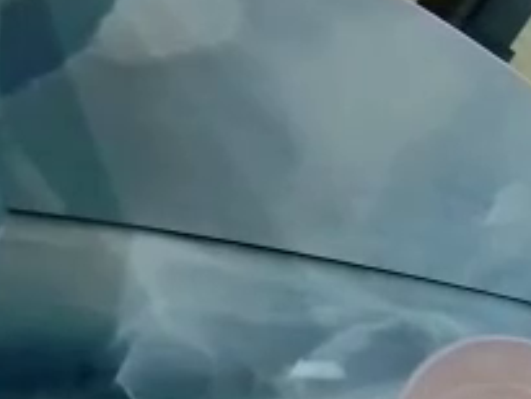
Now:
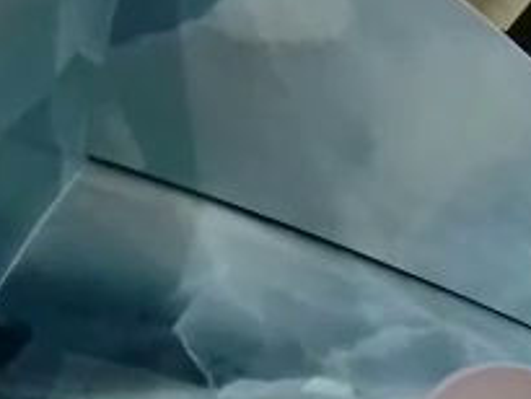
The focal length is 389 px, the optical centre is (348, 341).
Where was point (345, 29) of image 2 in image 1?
[238, 30]
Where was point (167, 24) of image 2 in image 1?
[53, 62]
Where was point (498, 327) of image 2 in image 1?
[463, 302]
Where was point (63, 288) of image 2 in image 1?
[0, 361]
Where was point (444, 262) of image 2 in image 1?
[395, 249]
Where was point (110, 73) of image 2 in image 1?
[8, 123]
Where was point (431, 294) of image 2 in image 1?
[387, 282]
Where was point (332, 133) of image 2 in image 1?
[250, 140]
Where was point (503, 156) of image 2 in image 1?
[437, 132]
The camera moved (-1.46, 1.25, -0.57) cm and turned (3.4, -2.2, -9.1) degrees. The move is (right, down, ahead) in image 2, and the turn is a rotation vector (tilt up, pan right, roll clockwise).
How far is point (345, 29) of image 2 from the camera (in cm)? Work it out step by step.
Match in image 1: (238, 30)
Lens distortion: too large to triangulate
Depth by eye ≈ 12.2 cm
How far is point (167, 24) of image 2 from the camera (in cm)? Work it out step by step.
Match in image 1: (53, 62)
Lens distortion: too large to triangulate
Depth by eye ≈ 11.1 cm
